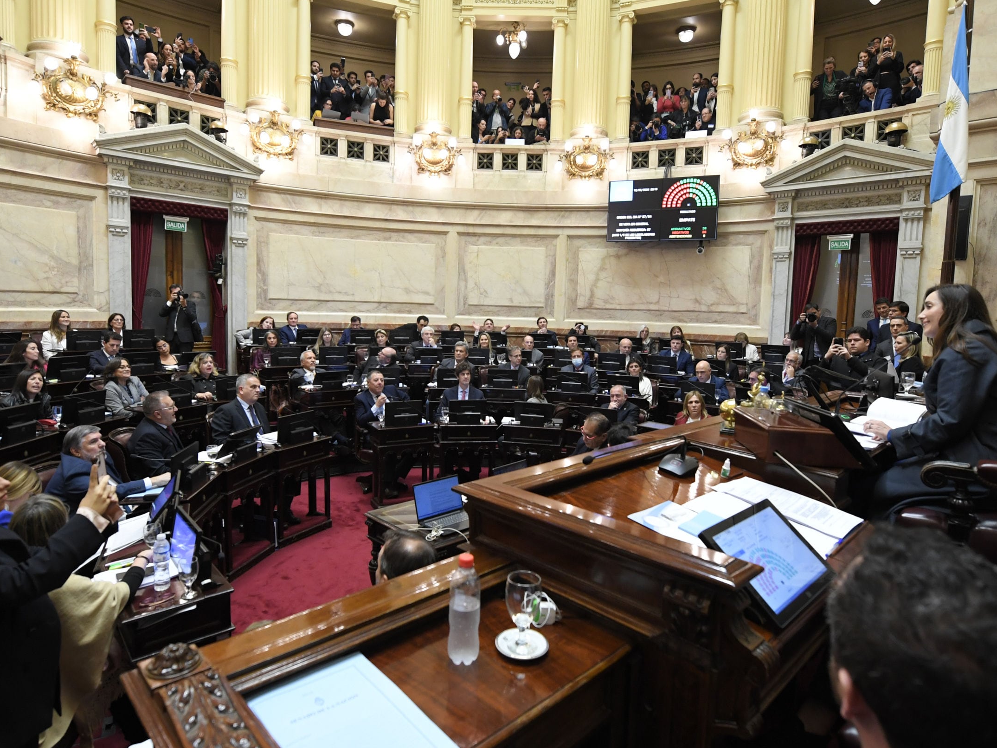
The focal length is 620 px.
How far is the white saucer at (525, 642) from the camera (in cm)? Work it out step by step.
Opposite edges: (494, 642), (548, 646)
Actual span: about 15.3 cm
Span in pixels = sqrt((548 - 494)^2 + (646 - 642)^2) = 54 px
Distance = focal length * actual span / span in pixels = 620 * 15.3 / 54 = 175.7 cm
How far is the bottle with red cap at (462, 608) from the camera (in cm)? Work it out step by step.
Opposite edges: (466, 552), (462, 664)
Actual span: about 31.0 cm
Span in pixels = sqrt((466 - 462)^2 + (664 - 552)^2) = 112 px
Distance = focal length * actual span / span in pixels = 620 * 31.0 / 112 = 171.6 cm
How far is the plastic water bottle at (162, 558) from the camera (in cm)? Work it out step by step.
Opposite edges: (161, 532), (162, 591)
Actual span: about 29.2 cm
Span in pixels = sqrt((162 - 161)^2 + (591 - 532)^2) = 59 px
Distance = focal length * actual span / span in pixels = 620 * 29.2 / 59 = 306.8 cm
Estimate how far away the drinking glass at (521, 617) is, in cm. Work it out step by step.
Opposite edges: (523, 570), (521, 653)
Actual span: about 25.0 cm
Span in pixels = sqrt((523 - 521)^2 + (653 - 570)^2) = 83 px
Distance = focal length * actual span / span in pixels = 620 * 25.0 / 83 = 186.7 cm
